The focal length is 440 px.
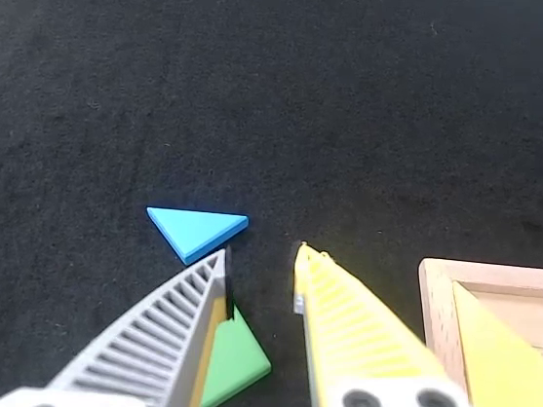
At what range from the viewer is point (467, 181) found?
195 millimetres

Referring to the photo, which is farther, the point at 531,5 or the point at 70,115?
the point at 531,5

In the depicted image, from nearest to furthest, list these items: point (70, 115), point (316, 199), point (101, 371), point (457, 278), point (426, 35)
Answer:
1. point (101, 371)
2. point (457, 278)
3. point (316, 199)
4. point (70, 115)
5. point (426, 35)

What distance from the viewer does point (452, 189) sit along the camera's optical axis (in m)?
0.192

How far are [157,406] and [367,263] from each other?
0.363 feet

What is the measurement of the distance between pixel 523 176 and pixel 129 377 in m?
0.181

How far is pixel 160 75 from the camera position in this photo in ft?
0.771

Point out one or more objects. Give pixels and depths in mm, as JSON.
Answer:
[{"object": "light blue triangle", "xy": [197, 229], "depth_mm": 171}]

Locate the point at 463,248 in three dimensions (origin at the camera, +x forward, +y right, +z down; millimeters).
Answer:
(176, 74, 17)

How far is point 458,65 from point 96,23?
210 millimetres

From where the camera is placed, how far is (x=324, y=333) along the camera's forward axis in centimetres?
10.3

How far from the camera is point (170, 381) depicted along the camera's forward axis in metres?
0.084

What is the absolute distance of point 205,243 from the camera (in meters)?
0.167

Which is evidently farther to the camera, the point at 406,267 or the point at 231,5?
the point at 231,5

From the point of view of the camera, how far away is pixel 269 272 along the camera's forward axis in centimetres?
16.9

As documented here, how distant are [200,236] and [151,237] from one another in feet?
0.074

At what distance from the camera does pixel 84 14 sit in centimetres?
26.9

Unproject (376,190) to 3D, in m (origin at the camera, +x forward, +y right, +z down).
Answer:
(0.192, 0.045, -0.006)
